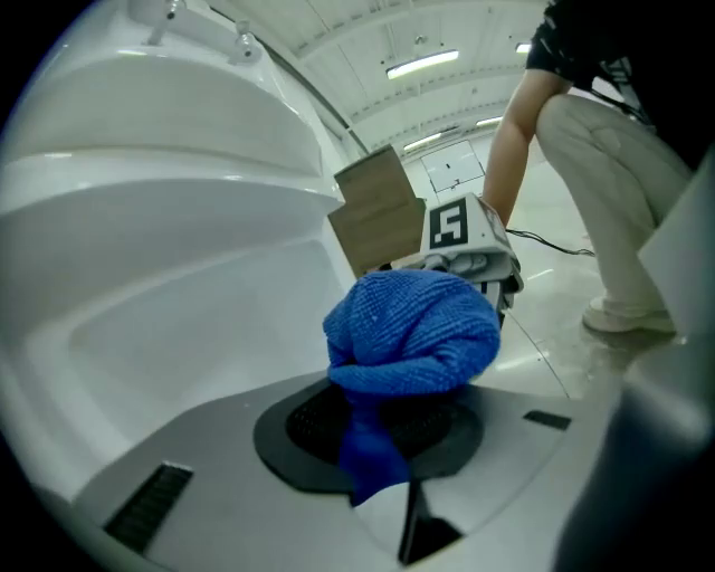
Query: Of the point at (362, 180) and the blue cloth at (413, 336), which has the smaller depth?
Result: The blue cloth at (413, 336), by the look of it.
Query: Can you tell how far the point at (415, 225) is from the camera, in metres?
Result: The camera is 0.796 m from the point at (415, 225).
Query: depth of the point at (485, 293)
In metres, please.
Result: Estimated at 0.145 m.
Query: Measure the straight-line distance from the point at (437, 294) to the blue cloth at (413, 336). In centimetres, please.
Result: About 2.2 cm apart.
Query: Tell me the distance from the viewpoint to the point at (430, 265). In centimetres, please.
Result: Roughly 18.4 cm.
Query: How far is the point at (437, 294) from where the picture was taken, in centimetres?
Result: Somewhere near 7.1 cm.
